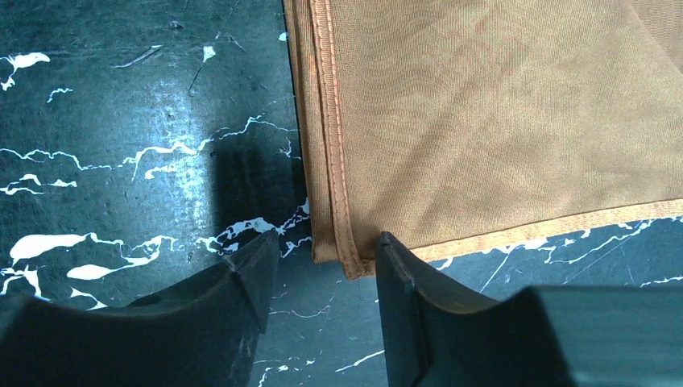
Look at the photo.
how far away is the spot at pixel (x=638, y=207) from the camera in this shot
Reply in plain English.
In this image, the depth of the spot at pixel (x=638, y=207) is roughly 17.6 centimetres.
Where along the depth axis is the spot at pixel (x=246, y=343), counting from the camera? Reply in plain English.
The spot at pixel (x=246, y=343) has a depth from the camera of 9.7 centimetres.
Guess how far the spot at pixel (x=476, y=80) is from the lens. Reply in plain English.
The spot at pixel (x=476, y=80) has a depth from the camera of 15.2 centimetres.
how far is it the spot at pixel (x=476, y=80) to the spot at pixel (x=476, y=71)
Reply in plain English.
A string stretched from the spot at pixel (x=476, y=80) to the spot at pixel (x=476, y=71) would measure 0.4 centimetres.
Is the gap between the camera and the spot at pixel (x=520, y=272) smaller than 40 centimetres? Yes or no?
yes
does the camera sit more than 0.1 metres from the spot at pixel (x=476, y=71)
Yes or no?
yes
